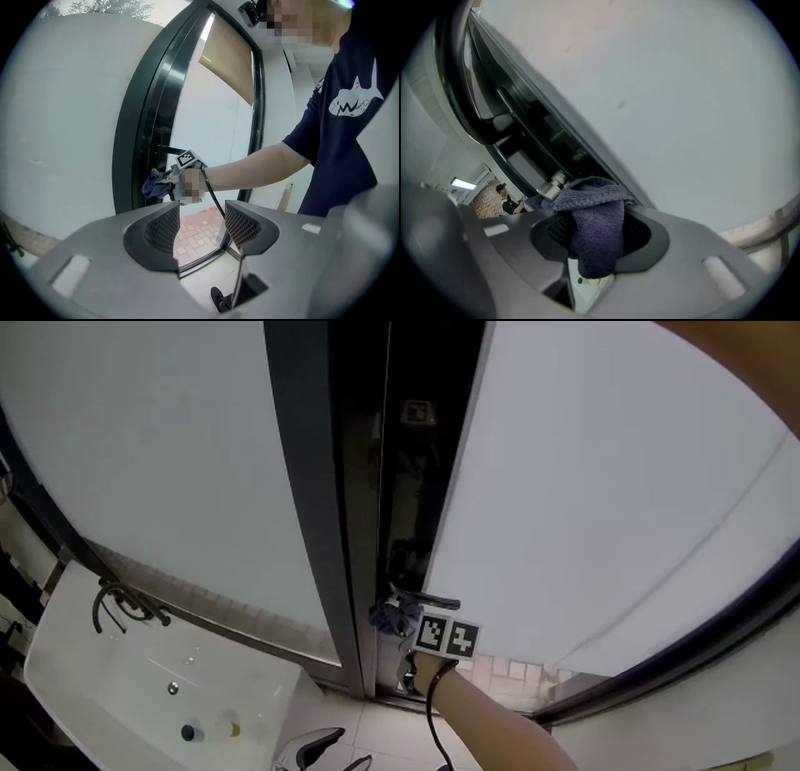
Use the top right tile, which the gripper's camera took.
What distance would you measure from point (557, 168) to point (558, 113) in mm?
53

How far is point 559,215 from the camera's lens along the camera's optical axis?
68 millimetres

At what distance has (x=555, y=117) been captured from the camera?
0.064 m

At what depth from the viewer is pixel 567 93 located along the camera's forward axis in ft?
0.200

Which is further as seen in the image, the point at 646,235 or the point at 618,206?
the point at 618,206

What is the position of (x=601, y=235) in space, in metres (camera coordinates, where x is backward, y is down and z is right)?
(-0.073, 0.073, 0.000)

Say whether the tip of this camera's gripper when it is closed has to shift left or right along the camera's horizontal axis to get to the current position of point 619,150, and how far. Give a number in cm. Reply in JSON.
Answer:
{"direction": "right", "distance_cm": 2.2}

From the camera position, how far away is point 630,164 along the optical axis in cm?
7.8

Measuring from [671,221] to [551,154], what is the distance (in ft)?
0.389

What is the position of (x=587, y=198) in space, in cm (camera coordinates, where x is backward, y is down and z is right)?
(-7.5, 3.6, -1.2)

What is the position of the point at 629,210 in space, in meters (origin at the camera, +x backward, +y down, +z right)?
(-0.079, 0.050, 0.027)

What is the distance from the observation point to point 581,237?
74 millimetres

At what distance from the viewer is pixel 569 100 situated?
63 mm

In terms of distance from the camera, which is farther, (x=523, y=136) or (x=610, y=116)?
(x=523, y=136)

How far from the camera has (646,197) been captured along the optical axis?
0.299 ft

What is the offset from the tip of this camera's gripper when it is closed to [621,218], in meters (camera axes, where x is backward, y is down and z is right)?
(0.031, 0.004, 0.026)

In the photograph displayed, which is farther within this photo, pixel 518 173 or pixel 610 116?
pixel 518 173

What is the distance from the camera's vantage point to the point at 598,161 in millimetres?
74

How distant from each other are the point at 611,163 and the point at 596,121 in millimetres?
35

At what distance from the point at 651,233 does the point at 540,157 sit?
0.121 metres

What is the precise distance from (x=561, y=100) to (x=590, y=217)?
100mm

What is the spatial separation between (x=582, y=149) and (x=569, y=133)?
0.016 meters

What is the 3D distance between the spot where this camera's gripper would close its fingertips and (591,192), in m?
0.034

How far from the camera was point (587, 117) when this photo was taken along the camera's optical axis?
0.067m
